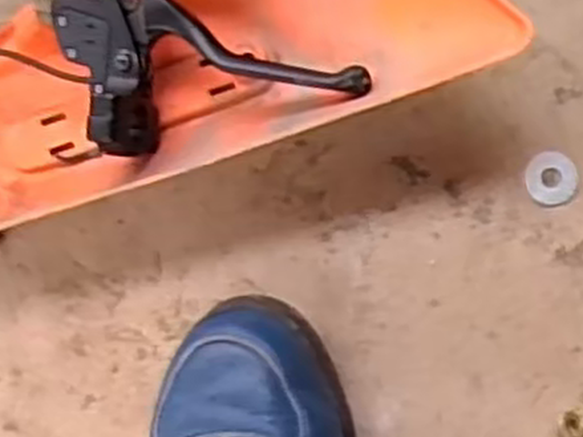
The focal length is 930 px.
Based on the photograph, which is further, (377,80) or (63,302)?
(63,302)

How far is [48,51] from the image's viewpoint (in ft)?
1.662

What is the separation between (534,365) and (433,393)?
0.181ft

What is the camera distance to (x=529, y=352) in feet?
1.560

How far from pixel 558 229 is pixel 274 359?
16.4 centimetres

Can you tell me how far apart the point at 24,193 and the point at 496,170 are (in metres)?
0.257

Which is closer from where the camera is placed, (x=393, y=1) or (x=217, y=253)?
(x=393, y=1)

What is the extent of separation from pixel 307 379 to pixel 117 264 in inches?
5.41

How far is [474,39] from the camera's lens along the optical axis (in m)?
0.437

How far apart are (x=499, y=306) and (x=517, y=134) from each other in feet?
0.299

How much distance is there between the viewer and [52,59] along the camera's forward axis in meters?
0.505

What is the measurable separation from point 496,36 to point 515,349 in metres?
0.161

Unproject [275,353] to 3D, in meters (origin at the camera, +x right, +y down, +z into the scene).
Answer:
(-0.008, 0.066, 0.454)

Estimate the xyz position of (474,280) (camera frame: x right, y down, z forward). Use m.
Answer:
(0.098, 0.033, 0.490)

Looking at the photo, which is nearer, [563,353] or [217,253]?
[563,353]

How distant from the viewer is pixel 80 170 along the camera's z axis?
523 millimetres

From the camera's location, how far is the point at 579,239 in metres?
0.479

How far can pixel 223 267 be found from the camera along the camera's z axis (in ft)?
1.707

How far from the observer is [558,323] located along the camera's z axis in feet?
1.555

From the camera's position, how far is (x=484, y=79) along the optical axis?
487 millimetres

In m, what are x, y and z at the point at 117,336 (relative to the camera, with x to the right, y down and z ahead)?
(-0.097, 0.066, 0.525)
